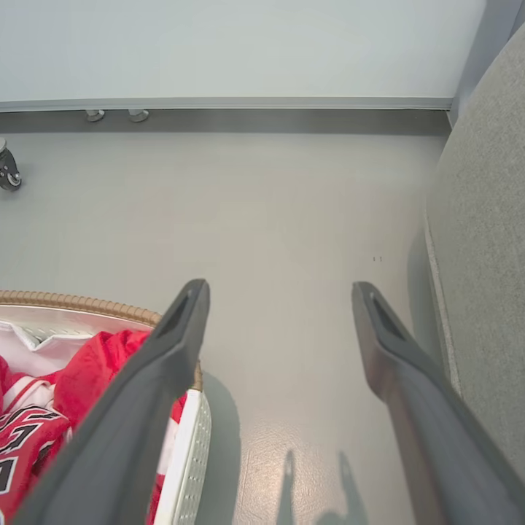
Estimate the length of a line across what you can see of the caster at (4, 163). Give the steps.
Actual size: about 6.4 cm
Endpoints: (0, 186), (7, 148)
Size in pixels = sqrt((7 - 0)^2 + (186 - 148)^2) = 39 px
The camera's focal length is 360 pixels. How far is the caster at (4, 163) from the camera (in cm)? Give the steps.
Depth = focal length * actual size / size in pixels = 360 * 6.4 / 39 = 59.1 cm
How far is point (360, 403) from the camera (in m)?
0.373
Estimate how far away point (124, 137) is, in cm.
65.6
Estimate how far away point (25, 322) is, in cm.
32.5
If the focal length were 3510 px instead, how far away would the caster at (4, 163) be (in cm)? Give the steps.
Depth = focal length * actual size / size in pixels = 3510 * 6.4 / 39 = 576.0 cm
